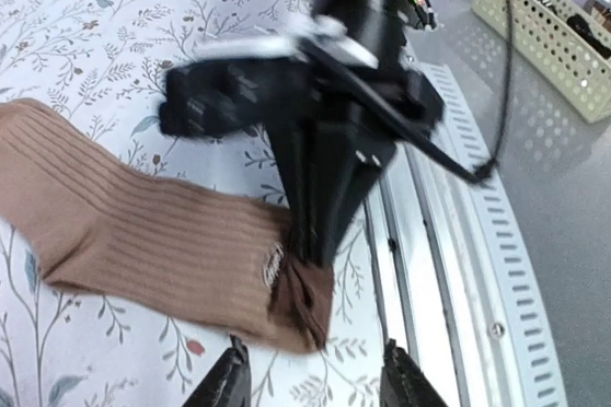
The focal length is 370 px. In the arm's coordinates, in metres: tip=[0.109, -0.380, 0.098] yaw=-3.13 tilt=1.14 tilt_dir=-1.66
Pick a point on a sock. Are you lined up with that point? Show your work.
Sock: pixel (184, 249)
Going straight down, the gripper lands at: (277, 392)
Error right in the picture ~ -0.056 m
Error up in the picture ~ 0.071 m
Picture right, in the arm's axes = (cos(yaw), sin(yaw)) = (cos(-3.13), sin(-3.13)) = (-1.000, -0.012)
Picture up, in the arm's axes = (-sin(yaw), cos(yaw)) = (0.012, -1.000)
Move = error right * picture right + error up * picture up = -0.056 * (-1.000, -0.012) + 0.071 * (0.012, -1.000) = (0.057, -0.070) m
Target = tip + move = (0.109, -0.380) + (0.057, -0.070) = (0.166, -0.450) m
Distance to move = sqrt(0.057**2 + (-0.070)**2) = 0.090 m
Lined up (within 0.02 m)? 0.090 >= 0.02, so no
